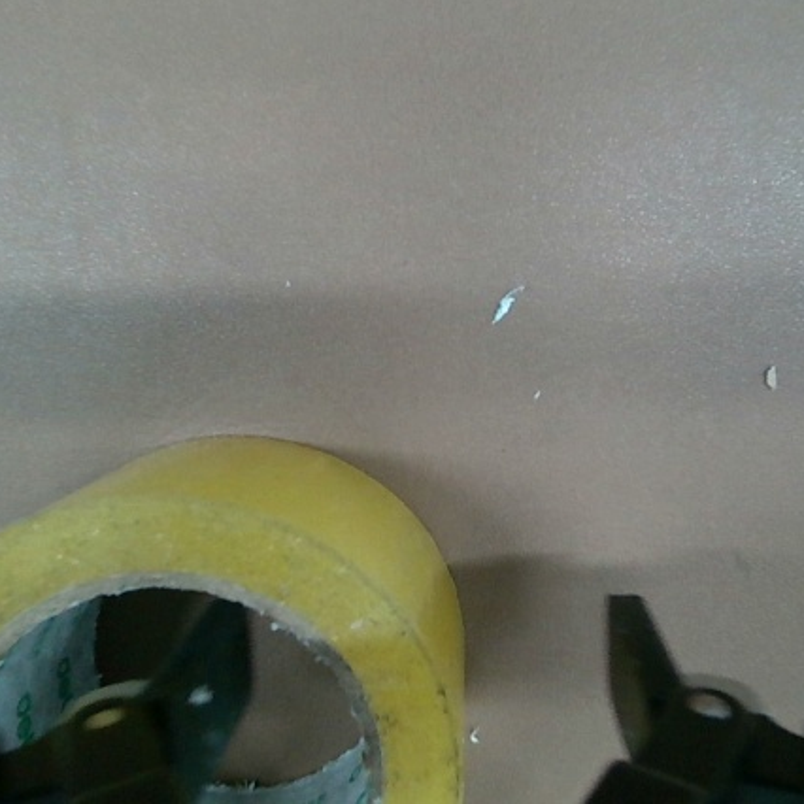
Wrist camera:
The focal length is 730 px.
Lateral shift needed to align the end effector with the tape at pixel (268,525) (cm)?
2.5 centimetres left

How big a vertical shift, in the gripper's frame, aims the gripper at the tape at pixel (268,525) (cm)?
3.5 centimetres up

Could you estimate how far the tape at pixel (268,525) is from the camera (cm)?
12.4 centimetres

